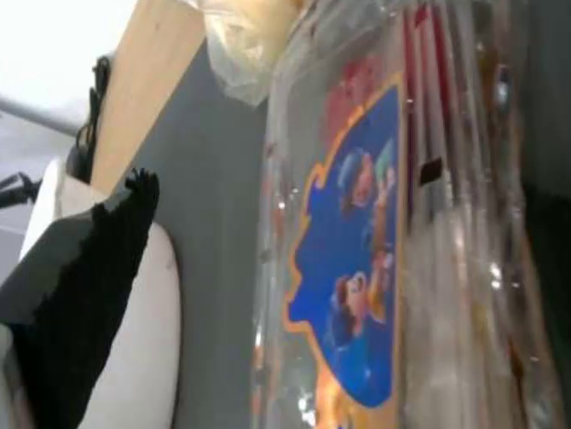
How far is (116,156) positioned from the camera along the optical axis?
22.34 inches

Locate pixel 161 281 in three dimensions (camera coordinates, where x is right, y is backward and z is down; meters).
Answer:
(-0.087, -0.297, 0.035)

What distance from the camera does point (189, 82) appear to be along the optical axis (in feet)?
1.233

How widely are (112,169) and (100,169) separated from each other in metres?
0.076

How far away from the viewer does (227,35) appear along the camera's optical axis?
0.733 ft

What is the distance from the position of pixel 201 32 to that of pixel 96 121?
43.2 cm

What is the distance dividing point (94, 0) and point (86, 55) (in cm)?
11.3

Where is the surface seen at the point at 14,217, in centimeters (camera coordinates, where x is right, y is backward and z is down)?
(-71.0, -110.7, 0.6)

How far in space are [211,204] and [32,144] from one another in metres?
0.775

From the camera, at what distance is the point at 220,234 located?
0.273 m

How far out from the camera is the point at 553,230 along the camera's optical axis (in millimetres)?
100

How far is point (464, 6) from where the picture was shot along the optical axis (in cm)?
12.8

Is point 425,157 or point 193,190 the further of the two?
point 193,190

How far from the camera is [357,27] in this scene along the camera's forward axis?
160mm

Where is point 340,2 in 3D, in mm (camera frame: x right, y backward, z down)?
(24, -175, -68)

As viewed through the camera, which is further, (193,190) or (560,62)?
(193,190)

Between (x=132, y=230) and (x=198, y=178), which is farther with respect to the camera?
(x=198, y=178)

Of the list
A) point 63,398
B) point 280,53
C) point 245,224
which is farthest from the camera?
point 245,224

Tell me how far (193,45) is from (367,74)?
11.29 inches

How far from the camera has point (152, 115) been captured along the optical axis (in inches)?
18.14

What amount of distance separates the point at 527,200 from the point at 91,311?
111mm

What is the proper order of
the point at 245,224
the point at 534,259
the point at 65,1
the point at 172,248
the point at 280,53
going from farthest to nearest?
the point at 65,1 → the point at 172,248 → the point at 245,224 → the point at 280,53 → the point at 534,259

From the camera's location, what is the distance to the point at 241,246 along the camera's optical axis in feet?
0.820
